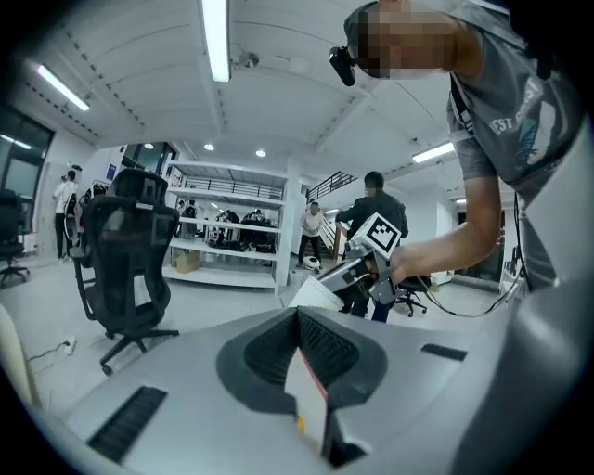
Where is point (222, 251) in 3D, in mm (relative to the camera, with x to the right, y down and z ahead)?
(-1084, 197, 1895)

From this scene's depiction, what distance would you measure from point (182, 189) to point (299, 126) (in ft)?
7.44

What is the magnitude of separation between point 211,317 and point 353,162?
4045mm

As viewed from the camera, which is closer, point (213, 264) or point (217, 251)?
point (217, 251)

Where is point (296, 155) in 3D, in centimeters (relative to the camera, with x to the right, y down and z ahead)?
(0.2, -175.7, 268.6)

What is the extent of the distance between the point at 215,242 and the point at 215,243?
2.5 cm

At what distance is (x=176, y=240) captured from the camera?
1949mm

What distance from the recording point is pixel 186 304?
1334 millimetres

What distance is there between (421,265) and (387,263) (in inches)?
3.48

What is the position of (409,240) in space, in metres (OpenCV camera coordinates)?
(3.375, 0.068, 3.491)

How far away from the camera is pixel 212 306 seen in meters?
1.47

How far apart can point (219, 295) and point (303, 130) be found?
320.1cm

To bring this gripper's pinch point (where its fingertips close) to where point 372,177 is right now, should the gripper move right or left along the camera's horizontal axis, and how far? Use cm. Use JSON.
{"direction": "right", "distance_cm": 71.3}

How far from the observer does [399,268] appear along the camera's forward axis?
9.15 inches

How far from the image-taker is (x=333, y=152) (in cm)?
288.4

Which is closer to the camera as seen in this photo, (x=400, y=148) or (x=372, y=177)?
(x=372, y=177)

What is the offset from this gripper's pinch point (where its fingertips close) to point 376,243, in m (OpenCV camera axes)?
(0.133, -0.044, 0.117)

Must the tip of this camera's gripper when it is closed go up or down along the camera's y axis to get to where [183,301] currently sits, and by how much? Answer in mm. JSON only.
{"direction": "down", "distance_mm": 736}

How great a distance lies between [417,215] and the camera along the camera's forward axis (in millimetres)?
3325

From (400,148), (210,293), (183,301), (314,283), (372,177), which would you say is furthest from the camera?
(400,148)

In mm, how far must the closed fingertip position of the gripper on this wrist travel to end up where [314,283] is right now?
101

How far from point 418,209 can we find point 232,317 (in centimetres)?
503.9

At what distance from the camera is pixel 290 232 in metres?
2.58

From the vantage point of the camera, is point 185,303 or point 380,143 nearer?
point 185,303

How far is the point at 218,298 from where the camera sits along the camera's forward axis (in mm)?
1706

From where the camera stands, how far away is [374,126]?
1.83m

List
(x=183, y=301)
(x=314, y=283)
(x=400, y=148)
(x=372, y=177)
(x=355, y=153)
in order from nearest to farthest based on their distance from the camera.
1. (x=314, y=283)
2. (x=372, y=177)
3. (x=183, y=301)
4. (x=400, y=148)
5. (x=355, y=153)
